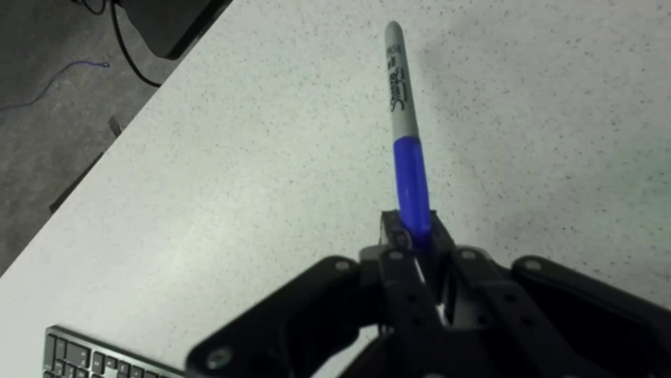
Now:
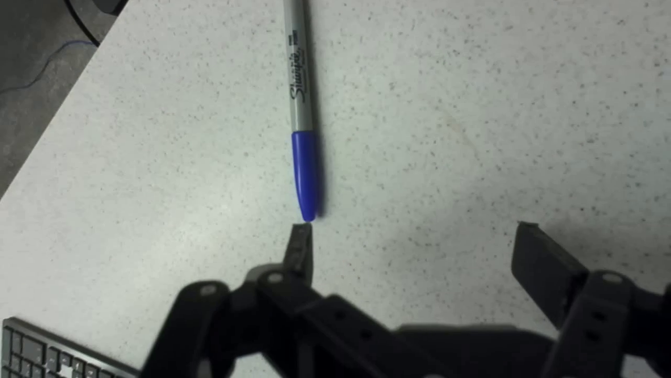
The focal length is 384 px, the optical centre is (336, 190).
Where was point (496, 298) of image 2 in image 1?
hidden
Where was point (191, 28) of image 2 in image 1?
[246, 77]
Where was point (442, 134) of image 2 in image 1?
[457, 169]
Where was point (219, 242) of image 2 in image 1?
[264, 255]
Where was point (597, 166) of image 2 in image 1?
[577, 196]
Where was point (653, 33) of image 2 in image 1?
[614, 101]
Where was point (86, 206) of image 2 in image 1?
[138, 224]
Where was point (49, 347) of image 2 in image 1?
[94, 352]
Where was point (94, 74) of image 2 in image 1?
[153, 110]
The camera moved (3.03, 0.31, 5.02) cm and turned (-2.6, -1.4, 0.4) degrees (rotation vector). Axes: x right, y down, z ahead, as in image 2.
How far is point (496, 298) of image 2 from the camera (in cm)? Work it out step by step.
Match in image 1: hidden, so can't triangulate
Depth by eye ≈ 19.2 cm
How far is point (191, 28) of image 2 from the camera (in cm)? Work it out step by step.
Match in image 1: (246, 77)
Lens distortion: small
Corrected for the turn = (246, 77) rotated by (2.6, 1.4, -0.4) degrees = (254, 59)
Shift in x = 254 − 191 = 63 px
Pixels from centre = 254 − 336 = -82 px
Depth = (focal length × move right − pixels from centre × move ahead) / shift = (384 × 3.03 − (-82) × 5.02) / 63 = (1163.52 − (-411.64)) / 63 = 1575.16 / 63 = 25.0 cm
